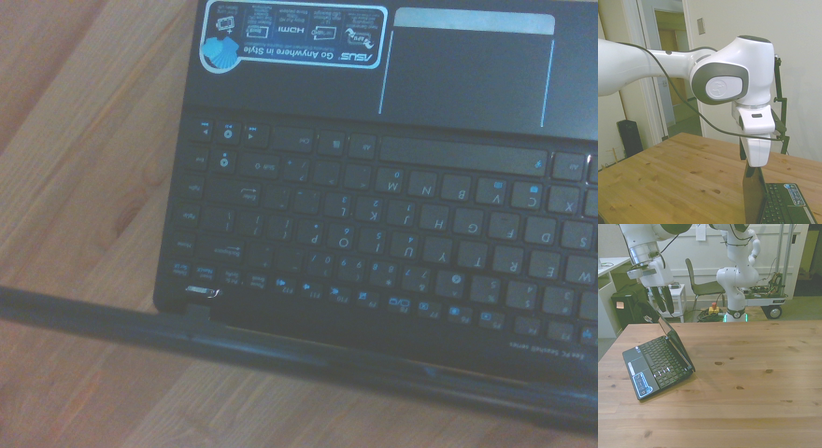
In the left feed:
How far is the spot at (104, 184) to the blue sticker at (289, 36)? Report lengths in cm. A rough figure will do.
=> roughly 16 cm
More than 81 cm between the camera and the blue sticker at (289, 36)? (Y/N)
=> N
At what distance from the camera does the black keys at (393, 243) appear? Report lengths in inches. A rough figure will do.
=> roughly 13 in
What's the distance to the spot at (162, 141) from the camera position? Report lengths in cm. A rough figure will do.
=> roughly 37 cm
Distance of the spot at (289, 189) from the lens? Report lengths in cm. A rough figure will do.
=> roughly 34 cm
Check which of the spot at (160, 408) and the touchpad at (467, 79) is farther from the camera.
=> the spot at (160, 408)
